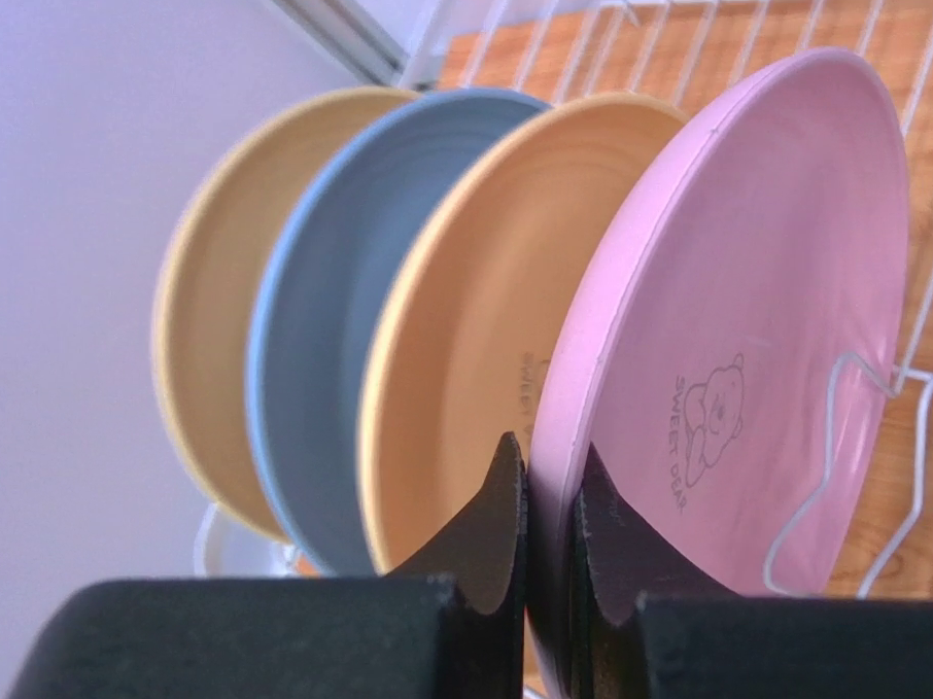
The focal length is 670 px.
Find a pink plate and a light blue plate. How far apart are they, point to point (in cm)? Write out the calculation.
Pink plate: pixel (759, 300), depth ≈ 17.6 cm
Light blue plate: pixel (318, 346), depth ≈ 19.5 cm
Gap in the image plane ≈ 12.4 cm
Depth gap = 19.5 - 17.6 = 1.9 cm
Total distance = √(gap in the image plane² + depth gap²) = √(12.4² + 1.9²) = 12.5 cm
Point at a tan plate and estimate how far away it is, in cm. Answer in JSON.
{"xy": [209, 300], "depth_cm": 20.9}
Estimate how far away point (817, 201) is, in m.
0.182
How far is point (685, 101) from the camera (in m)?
0.379
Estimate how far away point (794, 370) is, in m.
0.200
